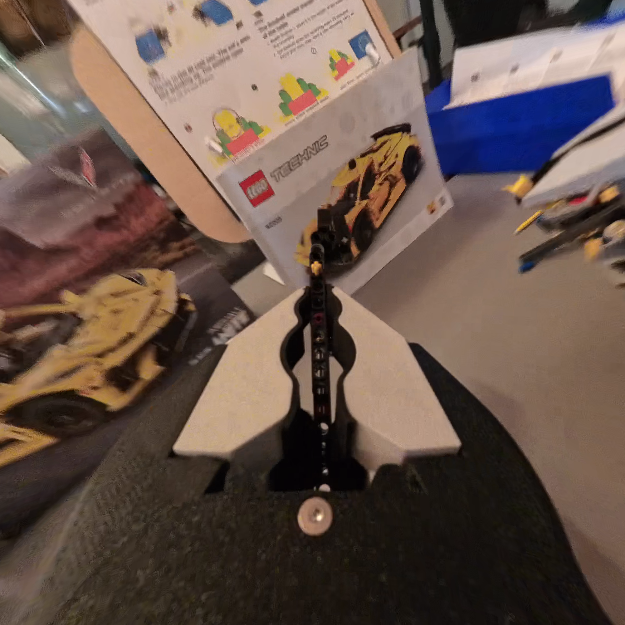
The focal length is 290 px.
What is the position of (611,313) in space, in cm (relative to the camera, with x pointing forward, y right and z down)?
(21.6, 23.3, 0.1)

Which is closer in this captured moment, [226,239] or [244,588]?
[244,588]

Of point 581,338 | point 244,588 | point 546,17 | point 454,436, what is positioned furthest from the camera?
point 546,17

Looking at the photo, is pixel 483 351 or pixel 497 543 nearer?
pixel 497 543

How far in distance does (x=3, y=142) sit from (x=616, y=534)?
13.433 feet

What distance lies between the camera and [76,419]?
312 mm

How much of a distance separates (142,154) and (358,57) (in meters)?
0.277

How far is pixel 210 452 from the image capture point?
0.210ft

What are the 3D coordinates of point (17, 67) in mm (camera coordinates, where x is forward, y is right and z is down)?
(2858, -2781, -2314)

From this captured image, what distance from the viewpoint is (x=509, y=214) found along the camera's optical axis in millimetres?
347

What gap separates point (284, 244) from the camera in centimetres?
30.7

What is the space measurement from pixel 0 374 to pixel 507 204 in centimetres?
57.5

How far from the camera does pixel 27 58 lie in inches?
113.84

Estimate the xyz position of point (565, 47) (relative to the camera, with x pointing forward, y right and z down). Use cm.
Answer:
(40.5, 36.3, -38.0)

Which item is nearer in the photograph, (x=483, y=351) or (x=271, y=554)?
(x=271, y=554)

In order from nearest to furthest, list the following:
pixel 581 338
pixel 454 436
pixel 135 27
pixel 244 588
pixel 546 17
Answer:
pixel 244 588 → pixel 454 436 → pixel 581 338 → pixel 135 27 → pixel 546 17

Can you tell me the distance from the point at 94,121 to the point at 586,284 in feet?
14.254

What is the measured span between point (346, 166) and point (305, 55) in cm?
14.0

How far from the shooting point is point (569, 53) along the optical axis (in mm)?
399

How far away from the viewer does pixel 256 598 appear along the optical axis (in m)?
0.041

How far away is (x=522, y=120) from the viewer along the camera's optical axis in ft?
1.150

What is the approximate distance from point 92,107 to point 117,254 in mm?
4115

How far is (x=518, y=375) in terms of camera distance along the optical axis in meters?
0.215
